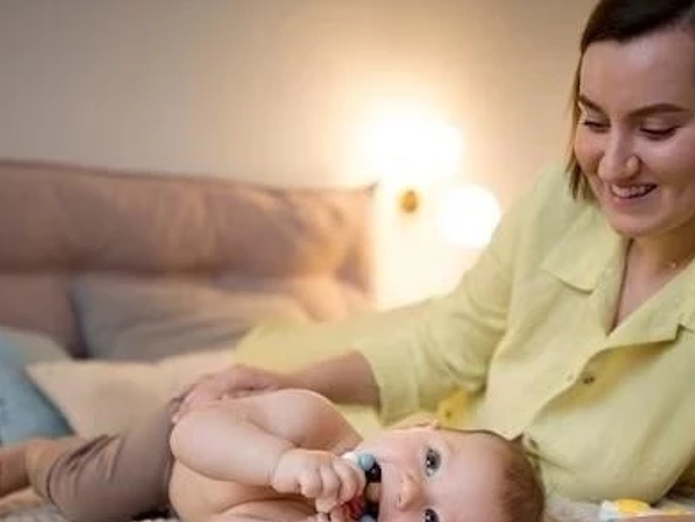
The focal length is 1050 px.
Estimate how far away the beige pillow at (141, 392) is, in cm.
188.3
